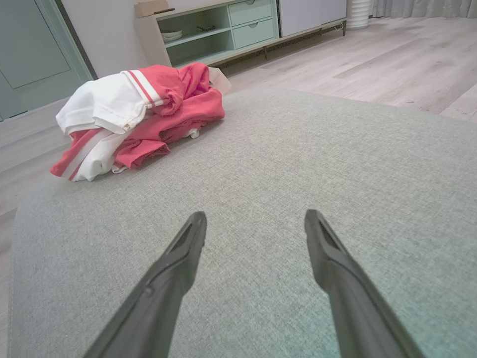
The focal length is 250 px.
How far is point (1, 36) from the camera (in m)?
2.023
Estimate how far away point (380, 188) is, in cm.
18.4
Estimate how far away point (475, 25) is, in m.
2.122
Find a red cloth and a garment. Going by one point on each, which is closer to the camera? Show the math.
Red cloth: at (193, 108), depth ≈ 30.7 cm
Garment: at (133, 111), depth ≈ 27.3 cm
Compare the depths: 27.3 < 30.7
Answer: garment
